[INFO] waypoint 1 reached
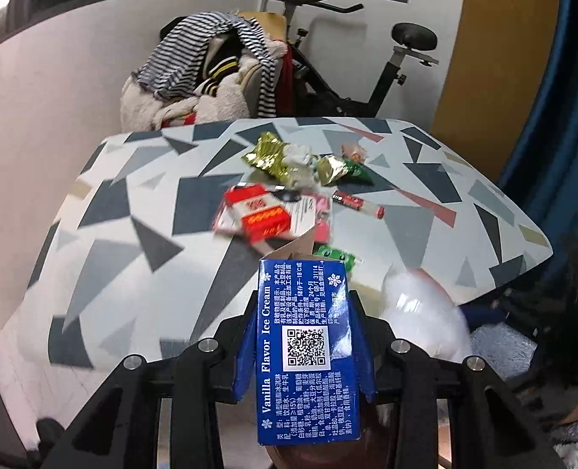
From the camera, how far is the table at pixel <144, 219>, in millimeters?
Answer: 362
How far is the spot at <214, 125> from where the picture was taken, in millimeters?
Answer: 608
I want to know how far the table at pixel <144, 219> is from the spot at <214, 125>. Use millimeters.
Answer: 356
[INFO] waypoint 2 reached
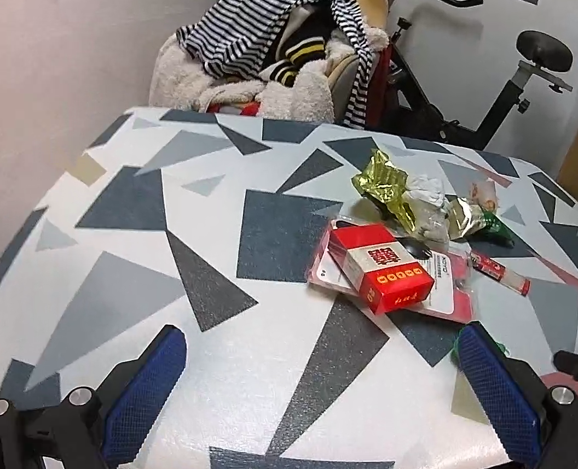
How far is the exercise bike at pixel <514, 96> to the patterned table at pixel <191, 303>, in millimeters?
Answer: 1127
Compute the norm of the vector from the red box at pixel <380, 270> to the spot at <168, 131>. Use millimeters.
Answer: 430
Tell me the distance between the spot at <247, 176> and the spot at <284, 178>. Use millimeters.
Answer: 49
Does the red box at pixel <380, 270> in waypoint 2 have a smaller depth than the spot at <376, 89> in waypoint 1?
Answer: Yep.
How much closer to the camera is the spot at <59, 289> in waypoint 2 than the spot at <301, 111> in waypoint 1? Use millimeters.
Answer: 959
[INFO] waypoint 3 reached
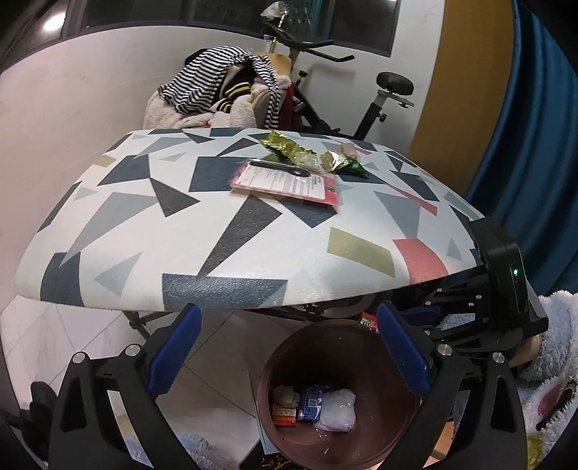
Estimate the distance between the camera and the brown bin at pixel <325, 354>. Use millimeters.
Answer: 416
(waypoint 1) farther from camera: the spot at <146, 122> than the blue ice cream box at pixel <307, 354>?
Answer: Yep.
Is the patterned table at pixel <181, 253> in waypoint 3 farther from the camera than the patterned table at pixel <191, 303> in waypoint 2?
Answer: Nope.
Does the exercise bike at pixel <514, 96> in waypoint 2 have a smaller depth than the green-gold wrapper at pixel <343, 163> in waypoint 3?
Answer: Nope.
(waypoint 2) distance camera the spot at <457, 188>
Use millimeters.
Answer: 485
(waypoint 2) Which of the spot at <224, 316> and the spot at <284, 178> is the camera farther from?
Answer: spot at <284, 178>
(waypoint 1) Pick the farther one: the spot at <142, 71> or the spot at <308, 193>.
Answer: spot at <142, 71>
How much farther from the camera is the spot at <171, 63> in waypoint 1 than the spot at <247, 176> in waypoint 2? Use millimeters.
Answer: 303
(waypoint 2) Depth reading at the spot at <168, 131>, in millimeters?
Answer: 523
